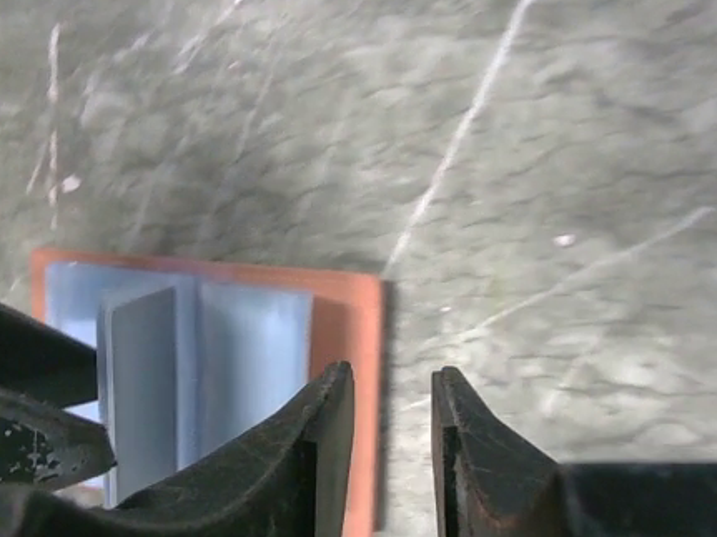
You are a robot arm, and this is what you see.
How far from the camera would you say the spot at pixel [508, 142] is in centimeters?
22.1 centimetres
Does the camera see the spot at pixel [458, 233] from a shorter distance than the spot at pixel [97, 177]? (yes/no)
yes
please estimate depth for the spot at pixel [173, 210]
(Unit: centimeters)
26.8 centimetres
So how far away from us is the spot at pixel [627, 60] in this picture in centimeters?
20.6 centimetres
